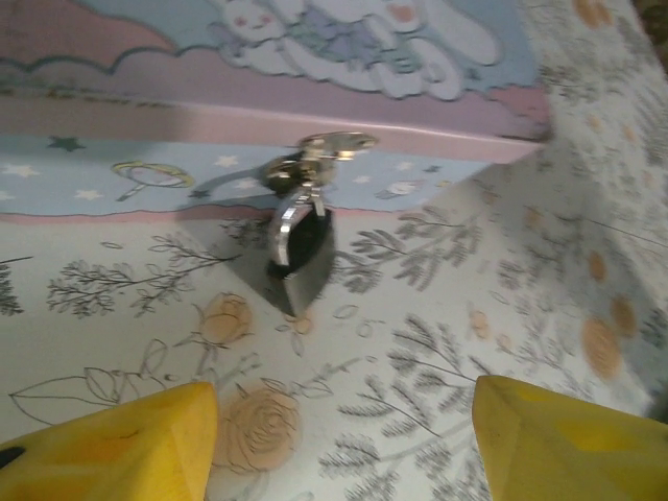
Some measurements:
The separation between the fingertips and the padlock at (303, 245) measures 2 inches.
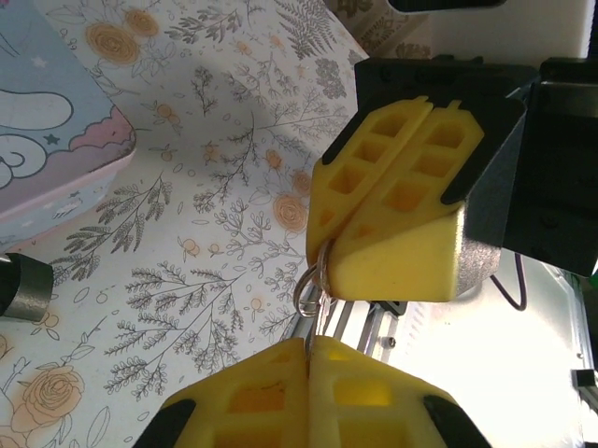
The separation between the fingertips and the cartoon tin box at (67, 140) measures 6 inches.
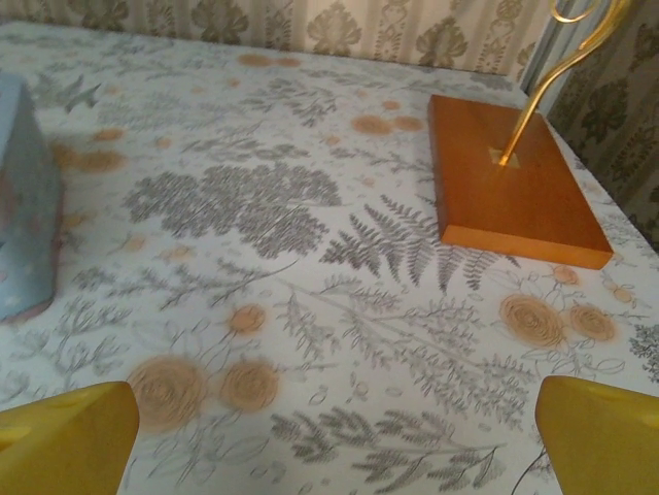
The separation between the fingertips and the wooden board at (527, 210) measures 10 inches.
